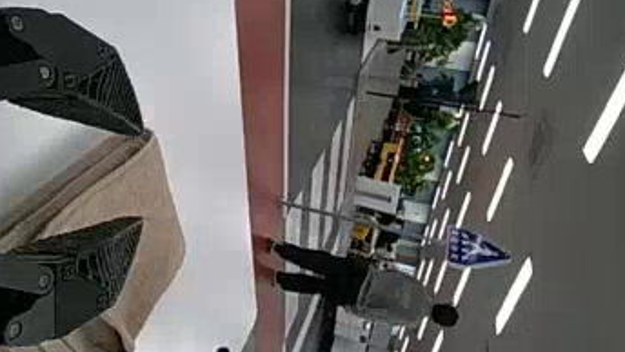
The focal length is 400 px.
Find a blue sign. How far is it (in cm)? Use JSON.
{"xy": [475, 253], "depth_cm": 319.3}
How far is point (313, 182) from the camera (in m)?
5.14
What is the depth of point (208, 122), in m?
0.56
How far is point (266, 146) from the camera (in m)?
3.20
